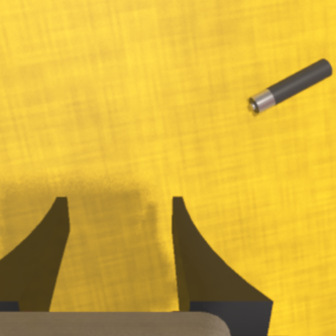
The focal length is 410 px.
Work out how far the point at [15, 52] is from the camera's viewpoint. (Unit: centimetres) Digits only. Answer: 19.6
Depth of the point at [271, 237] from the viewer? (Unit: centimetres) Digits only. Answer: 24.4
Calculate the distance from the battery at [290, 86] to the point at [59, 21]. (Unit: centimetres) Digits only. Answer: 12.2
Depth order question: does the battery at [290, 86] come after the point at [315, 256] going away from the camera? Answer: No
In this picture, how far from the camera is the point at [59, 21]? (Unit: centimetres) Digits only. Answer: 19.7
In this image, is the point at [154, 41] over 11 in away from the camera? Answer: No
